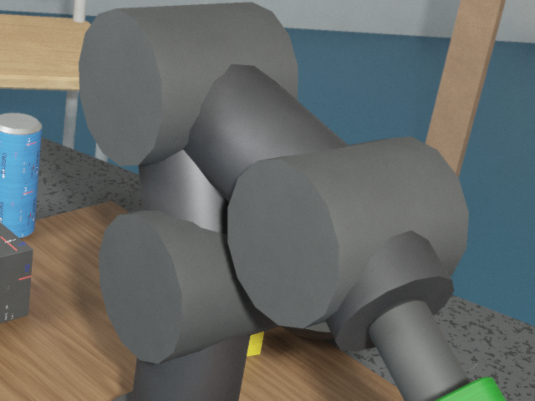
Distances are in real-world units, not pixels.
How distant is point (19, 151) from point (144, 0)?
10.345 feet

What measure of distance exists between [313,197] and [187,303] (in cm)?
13.3

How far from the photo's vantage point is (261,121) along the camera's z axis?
2.222 feet

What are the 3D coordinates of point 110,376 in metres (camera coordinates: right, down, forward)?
(-0.144, 0.162, 0.948)

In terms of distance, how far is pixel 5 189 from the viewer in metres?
1.11

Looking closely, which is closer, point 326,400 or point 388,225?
point 388,225

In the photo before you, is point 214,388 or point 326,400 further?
point 326,400

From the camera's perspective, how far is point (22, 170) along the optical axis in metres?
1.10

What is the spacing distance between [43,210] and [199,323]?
0.56 metres

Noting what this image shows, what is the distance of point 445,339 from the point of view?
62.8 cm

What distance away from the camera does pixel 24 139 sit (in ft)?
3.58

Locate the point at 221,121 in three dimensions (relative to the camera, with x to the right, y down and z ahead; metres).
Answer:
(-0.031, -0.053, 0.684)

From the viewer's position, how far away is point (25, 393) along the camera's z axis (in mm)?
906

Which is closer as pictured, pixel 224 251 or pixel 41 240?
pixel 224 251

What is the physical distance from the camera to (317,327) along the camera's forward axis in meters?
1.07

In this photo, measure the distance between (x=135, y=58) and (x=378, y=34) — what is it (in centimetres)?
395.4

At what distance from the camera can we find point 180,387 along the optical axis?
0.76 metres
